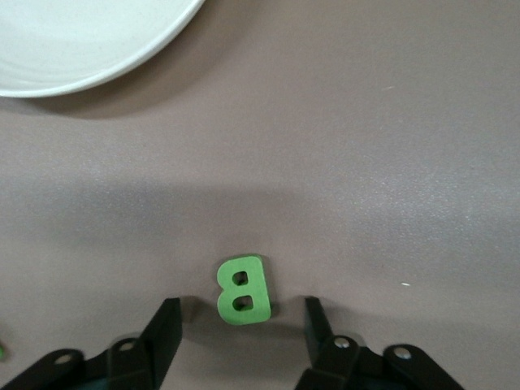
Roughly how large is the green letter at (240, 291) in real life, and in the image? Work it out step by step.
True size ≈ 3.2 cm
Opposite edges: (234, 258), (247, 323)
Size in pixels = sqrt((247 - 234)^2 + (323 - 258)^2) = 66 px
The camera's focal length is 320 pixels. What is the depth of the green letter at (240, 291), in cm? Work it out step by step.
Depth = focal length * true size / size in pixels = 320 * 3.2 / 66 = 15.5 cm
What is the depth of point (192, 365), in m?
0.158
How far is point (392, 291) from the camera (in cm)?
15.1
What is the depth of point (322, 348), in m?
0.111
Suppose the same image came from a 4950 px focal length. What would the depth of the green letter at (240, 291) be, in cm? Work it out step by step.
Depth = focal length * true size / size in pixels = 4950 * 3.2 / 66 = 240.0 cm
